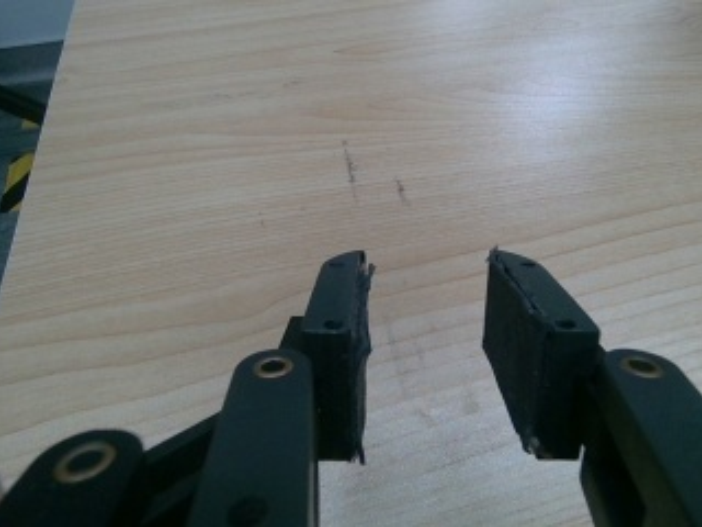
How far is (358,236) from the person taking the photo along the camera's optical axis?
0.670ft

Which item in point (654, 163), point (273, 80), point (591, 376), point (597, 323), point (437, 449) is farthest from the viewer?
point (273, 80)

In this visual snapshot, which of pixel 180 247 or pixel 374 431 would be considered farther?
pixel 180 247

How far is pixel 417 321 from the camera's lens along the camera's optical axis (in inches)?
7.07

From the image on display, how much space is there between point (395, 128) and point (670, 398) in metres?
0.202

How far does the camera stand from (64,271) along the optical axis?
0.202 m

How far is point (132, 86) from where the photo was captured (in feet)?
0.891

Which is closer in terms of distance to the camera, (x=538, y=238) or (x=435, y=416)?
(x=435, y=416)

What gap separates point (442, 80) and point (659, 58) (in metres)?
0.132

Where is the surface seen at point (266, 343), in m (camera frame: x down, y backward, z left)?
(0.030, -0.178, 0.031)

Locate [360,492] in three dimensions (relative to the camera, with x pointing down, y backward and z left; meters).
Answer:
(0.071, -0.147, -0.003)

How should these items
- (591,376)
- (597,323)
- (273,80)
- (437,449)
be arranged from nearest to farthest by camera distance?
(591,376), (437,449), (597,323), (273,80)

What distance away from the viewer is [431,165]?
22.6 cm

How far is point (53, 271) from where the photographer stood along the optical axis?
0.202 m

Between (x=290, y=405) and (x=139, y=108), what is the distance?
0.244 m

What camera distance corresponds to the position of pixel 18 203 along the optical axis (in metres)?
1.054

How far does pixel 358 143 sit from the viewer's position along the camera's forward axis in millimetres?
237

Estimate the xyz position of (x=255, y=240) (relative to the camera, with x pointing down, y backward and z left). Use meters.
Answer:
(-0.010, -0.206, 0.040)

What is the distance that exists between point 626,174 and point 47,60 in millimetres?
1330

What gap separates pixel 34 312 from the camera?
19.1 centimetres

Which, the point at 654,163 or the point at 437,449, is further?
the point at 654,163

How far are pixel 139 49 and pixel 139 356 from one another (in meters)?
0.206

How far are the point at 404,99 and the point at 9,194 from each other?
112.0 centimetres
